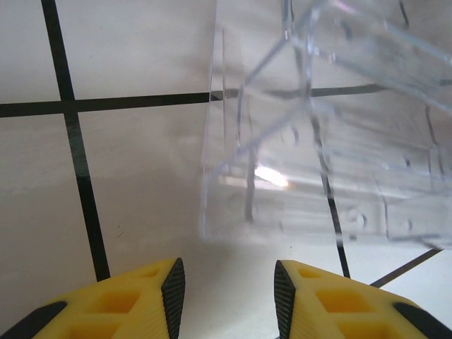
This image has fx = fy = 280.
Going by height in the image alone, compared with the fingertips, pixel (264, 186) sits higher.
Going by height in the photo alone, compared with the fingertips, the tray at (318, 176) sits higher.
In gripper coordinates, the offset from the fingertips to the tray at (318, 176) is 2 inches to the right, 0 inches up and 2 inches forward.
